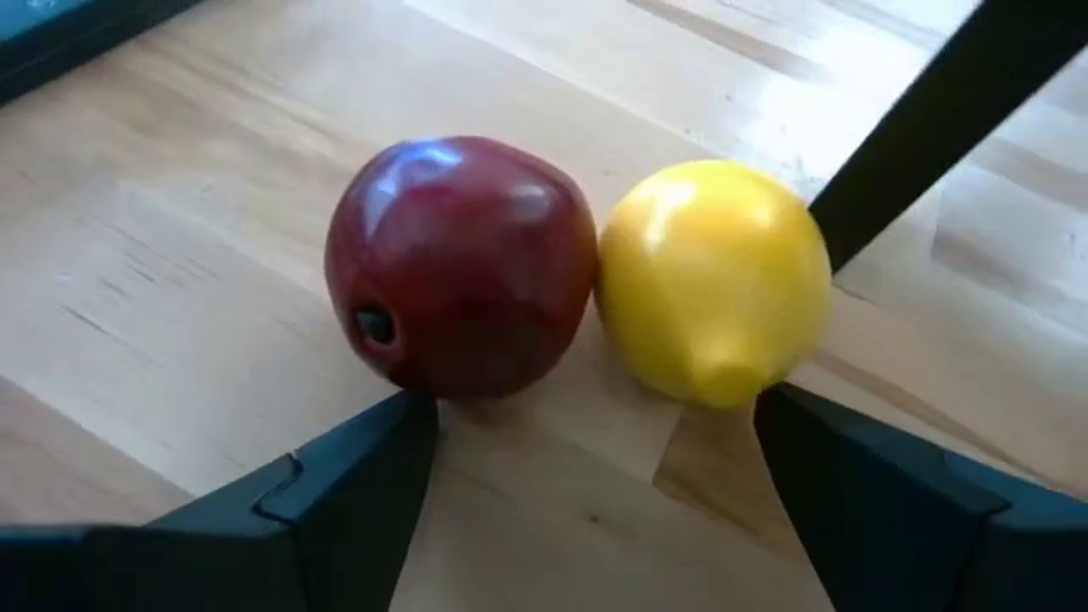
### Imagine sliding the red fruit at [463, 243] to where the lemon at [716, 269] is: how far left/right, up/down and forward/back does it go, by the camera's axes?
Right by 4.0 cm; down by 0.3 cm; forward by 0.7 cm

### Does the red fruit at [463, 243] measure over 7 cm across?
No

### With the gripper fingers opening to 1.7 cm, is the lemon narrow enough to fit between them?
No

